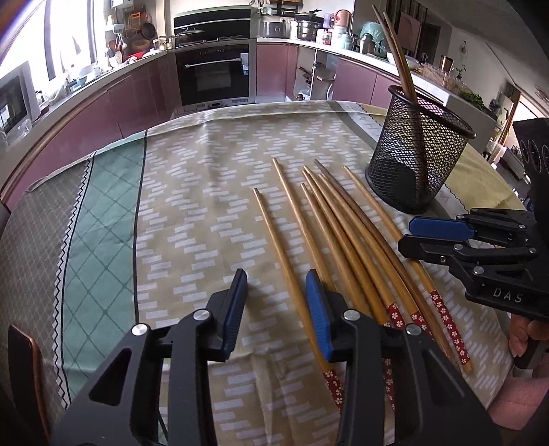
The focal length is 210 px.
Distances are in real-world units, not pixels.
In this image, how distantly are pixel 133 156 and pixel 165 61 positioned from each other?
216.0 cm

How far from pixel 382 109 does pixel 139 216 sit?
441 millimetres

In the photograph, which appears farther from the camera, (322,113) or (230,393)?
(322,113)

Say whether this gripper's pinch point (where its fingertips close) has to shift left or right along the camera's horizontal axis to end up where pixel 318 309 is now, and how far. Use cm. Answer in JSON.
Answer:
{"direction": "right", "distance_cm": 1.9}

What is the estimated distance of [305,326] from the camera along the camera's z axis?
111 millimetres

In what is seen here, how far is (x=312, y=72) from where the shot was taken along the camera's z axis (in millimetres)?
1433

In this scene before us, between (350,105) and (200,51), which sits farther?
(200,51)

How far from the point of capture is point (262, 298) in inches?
4.85

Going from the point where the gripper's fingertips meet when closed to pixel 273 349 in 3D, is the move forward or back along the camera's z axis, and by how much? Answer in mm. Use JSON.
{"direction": "back", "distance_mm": 27}

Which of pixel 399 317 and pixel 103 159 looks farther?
pixel 103 159

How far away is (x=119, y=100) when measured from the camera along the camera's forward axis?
715 millimetres

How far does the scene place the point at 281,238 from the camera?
5.98 inches

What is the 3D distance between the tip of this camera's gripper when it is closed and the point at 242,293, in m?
0.031

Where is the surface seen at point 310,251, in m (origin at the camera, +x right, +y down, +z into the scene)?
(0.024, 0.021, 0.144)

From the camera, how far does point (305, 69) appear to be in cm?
155.5

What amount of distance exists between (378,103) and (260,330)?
109.4 centimetres

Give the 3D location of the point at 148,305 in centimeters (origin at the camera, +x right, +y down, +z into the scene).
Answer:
(-8.3, 5.4, 11.2)

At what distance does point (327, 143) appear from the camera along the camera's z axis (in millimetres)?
242

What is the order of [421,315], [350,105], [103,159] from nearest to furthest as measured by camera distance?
[421,315]
[103,159]
[350,105]

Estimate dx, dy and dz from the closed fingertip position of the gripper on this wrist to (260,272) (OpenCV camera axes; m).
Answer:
(-0.010, -0.002, 0.004)

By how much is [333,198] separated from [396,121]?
89 mm

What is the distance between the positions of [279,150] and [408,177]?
5.37 inches

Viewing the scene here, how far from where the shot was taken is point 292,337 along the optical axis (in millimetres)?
109

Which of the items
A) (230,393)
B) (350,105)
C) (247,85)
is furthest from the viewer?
(247,85)

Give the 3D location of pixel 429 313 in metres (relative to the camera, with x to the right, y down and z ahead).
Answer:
(0.110, 0.065, 0.111)

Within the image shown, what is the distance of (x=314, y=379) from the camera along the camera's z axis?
0.092m

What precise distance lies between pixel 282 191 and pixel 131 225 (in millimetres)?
136
